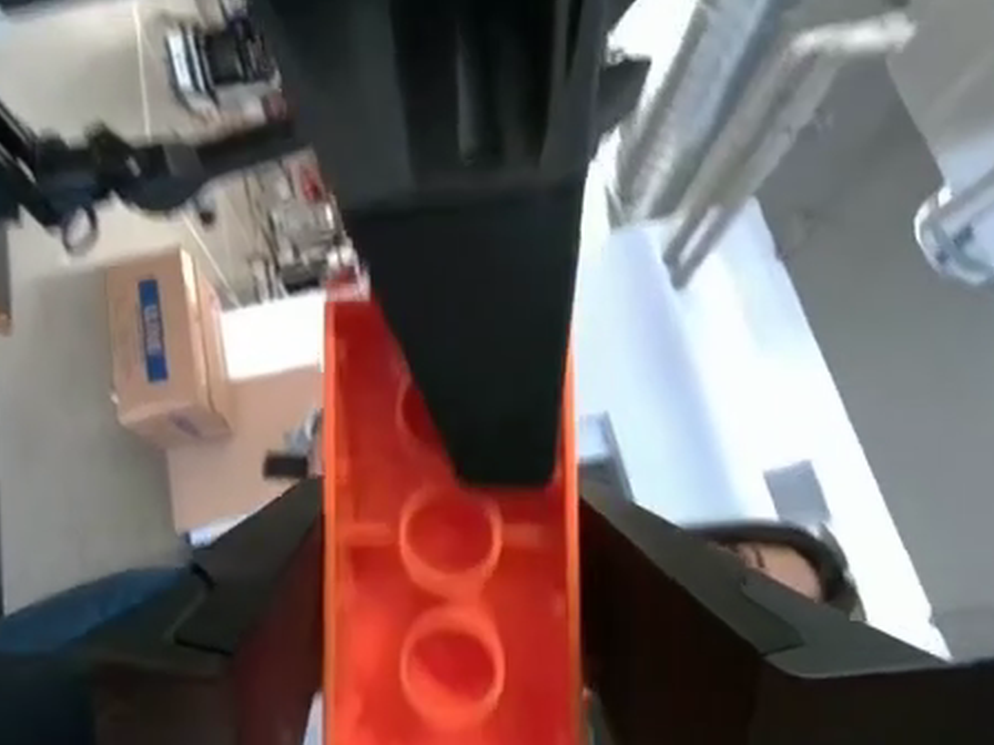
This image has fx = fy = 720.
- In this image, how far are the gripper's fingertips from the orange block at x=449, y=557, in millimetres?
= 16
